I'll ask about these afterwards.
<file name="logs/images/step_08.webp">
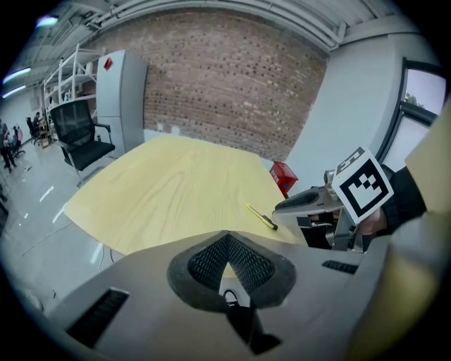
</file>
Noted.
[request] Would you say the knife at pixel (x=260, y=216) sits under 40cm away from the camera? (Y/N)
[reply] Y
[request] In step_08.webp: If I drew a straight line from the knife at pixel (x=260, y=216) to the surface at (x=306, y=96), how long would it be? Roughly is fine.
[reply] 194cm
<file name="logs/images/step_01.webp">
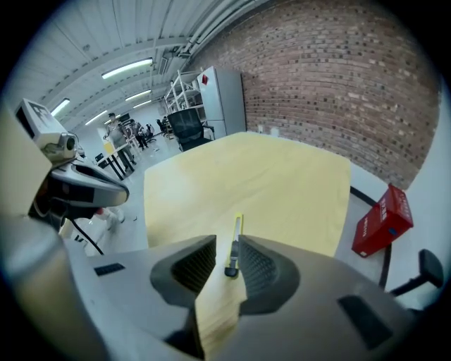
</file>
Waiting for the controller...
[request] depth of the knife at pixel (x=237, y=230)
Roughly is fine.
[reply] 15cm
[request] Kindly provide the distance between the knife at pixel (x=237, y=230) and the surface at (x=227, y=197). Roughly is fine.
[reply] 7cm
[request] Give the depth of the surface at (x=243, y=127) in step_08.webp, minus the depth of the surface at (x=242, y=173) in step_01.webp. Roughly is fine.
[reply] 124cm
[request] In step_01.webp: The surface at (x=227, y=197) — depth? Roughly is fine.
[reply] 21cm
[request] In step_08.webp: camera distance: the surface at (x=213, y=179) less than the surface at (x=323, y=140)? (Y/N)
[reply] Y
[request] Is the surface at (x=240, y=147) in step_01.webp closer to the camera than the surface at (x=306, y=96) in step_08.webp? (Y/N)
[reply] Y
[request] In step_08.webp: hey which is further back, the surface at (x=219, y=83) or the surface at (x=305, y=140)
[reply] The surface at (x=305, y=140)
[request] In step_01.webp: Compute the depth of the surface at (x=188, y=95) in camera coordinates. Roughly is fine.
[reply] 241cm
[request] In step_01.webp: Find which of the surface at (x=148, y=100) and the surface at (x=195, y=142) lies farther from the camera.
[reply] The surface at (x=148, y=100)
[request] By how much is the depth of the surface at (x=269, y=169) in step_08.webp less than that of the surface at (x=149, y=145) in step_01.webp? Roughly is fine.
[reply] 239cm
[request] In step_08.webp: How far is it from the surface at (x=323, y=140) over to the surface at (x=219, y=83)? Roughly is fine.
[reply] 155cm
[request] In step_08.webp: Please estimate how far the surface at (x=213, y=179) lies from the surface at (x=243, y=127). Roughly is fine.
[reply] 146cm
